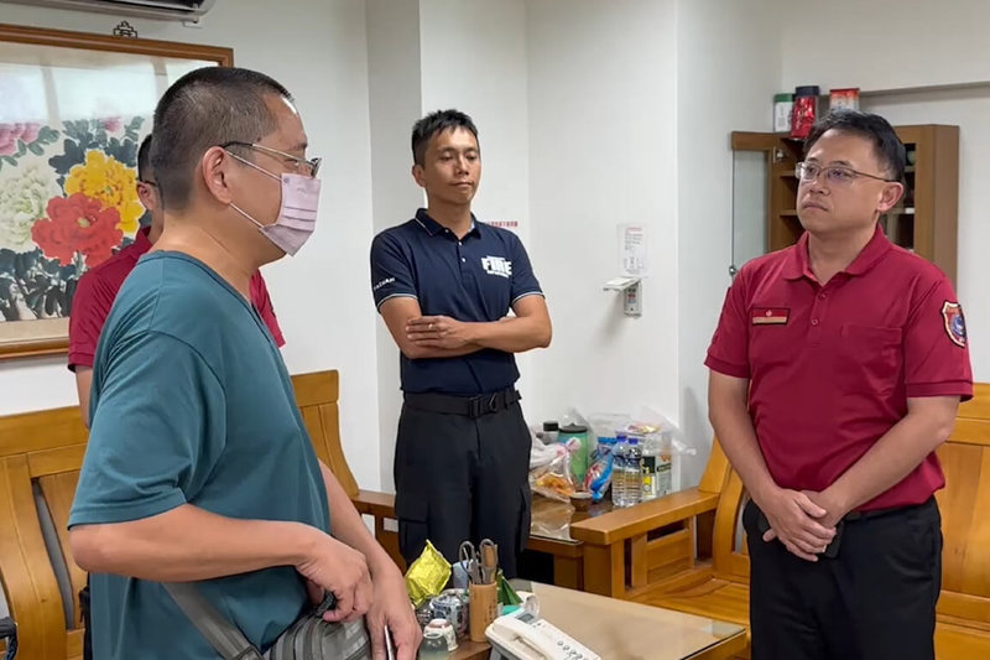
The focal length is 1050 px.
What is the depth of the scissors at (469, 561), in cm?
211.9
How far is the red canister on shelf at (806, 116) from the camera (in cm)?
376.8
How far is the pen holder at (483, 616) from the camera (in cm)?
207.4
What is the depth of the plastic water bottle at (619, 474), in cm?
346.1
